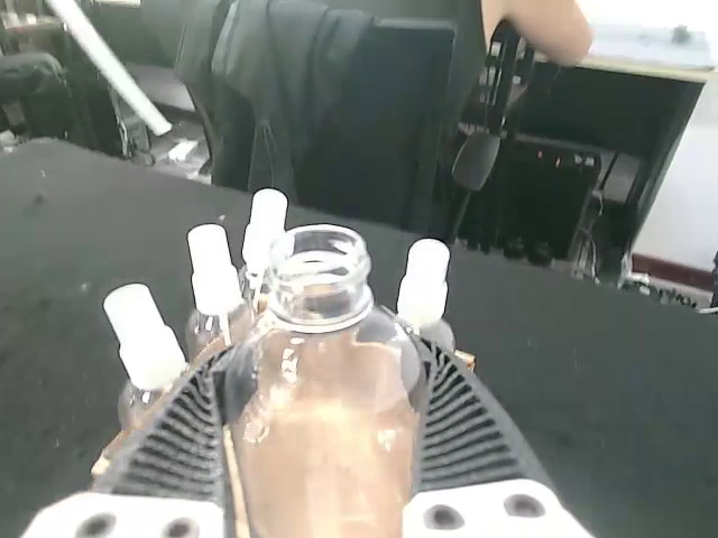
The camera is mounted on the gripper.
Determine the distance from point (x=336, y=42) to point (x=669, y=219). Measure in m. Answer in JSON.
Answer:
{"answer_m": 1.192}
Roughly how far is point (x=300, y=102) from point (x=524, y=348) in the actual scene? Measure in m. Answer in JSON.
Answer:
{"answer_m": 0.424}
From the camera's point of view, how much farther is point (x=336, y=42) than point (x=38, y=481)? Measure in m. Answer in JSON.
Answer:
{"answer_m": 0.315}
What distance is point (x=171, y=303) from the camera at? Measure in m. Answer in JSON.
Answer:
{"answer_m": 0.402}
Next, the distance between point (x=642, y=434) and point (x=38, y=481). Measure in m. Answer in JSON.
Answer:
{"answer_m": 0.351}
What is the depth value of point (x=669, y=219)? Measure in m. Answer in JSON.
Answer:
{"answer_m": 1.389}
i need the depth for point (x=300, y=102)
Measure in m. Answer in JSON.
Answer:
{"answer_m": 0.640}
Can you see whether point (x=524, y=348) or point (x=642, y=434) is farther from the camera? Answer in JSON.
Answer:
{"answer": "point (x=524, y=348)"}
